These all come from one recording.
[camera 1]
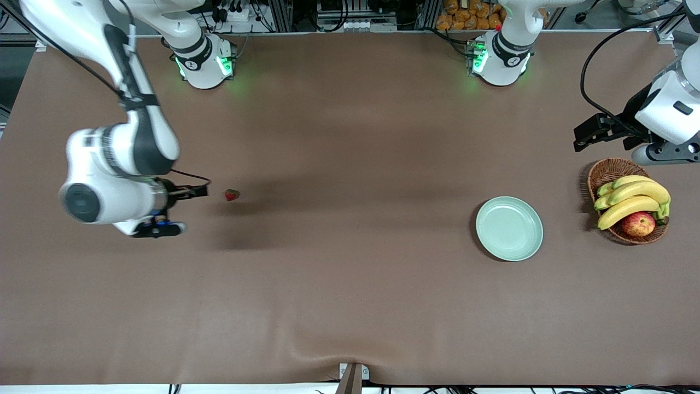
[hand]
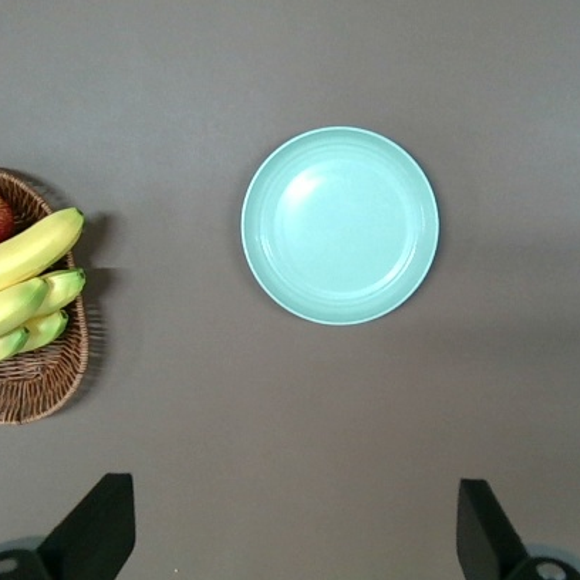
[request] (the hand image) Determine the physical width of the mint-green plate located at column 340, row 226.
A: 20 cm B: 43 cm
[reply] A
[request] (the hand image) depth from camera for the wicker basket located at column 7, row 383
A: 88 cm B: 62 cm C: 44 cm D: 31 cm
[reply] B
